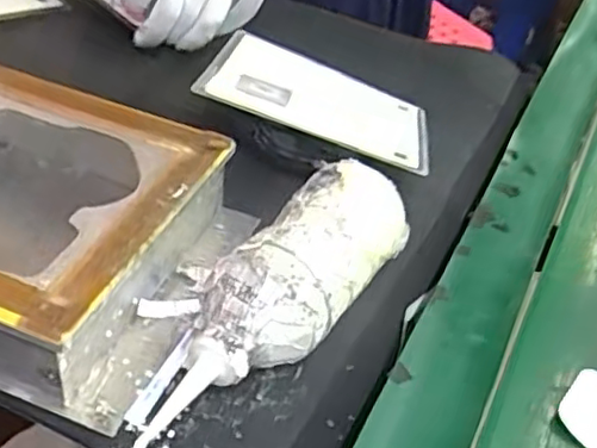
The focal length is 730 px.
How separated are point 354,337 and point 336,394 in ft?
0.137

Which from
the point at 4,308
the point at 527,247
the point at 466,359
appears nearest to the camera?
the point at 4,308

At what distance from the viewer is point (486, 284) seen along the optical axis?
463 mm

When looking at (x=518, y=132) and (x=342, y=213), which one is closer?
(x=342, y=213)

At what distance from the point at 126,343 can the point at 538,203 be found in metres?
0.303

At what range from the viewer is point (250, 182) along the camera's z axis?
1.878 ft

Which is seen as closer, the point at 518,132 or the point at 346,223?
the point at 346,223

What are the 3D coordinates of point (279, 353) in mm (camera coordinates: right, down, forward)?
(-10, 69, 385)

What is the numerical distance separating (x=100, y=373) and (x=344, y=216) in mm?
164

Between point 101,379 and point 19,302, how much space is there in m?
0.070

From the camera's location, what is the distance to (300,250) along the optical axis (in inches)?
15.61

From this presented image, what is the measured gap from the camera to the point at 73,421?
0.370 metres

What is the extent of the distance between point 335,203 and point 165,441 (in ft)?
0.539

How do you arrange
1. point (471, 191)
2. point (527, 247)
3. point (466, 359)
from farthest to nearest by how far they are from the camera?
point (471, 191)
point (527, 247)
point (466, 359)

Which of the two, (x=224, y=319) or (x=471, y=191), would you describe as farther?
(x=471, y=191)

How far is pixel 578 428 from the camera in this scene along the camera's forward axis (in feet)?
1.259

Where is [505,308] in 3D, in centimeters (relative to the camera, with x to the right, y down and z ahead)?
(12.5, 5.2, 44.6)

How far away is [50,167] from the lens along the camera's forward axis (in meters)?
0.533

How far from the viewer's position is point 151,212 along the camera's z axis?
16.42 inches

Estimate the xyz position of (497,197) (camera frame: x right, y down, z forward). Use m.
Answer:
(0.141, -0.018, 0.530)

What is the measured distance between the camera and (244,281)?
38.2 cm

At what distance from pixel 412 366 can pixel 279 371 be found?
7.5 centimetres

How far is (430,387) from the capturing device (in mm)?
393
